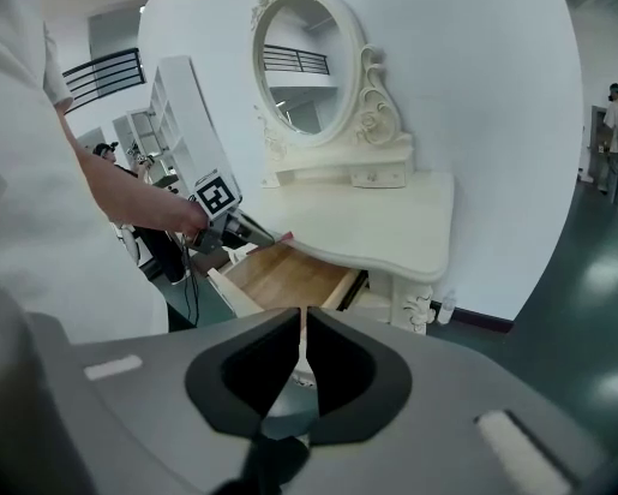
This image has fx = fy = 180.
the drawer at pixel x=281, y=274 camera distance (centimeters) ... 56.6
range delta the spot at x=466, y=252 minus the spot at x=239, y=216 (centimeters) ... 24.6
nearer item, the spot at x=286, y=288 vs the whole dressing table at pixel x=378, y=220 ... whole dressing table at pixel x=378, y=220
distant one of the spot at x=203, y=154, the spot at x=277, y=73 ... spot at x=203, y=154
Euclidean distance the whole dressing table at pixel x=378, y=220 to the spot at x=286, y=288 (centimeters) ... 30.9
farther from viewpoint the spot at x=237, y=91 vs the spot at x=305, y=204 ... spot at x=237, y=91
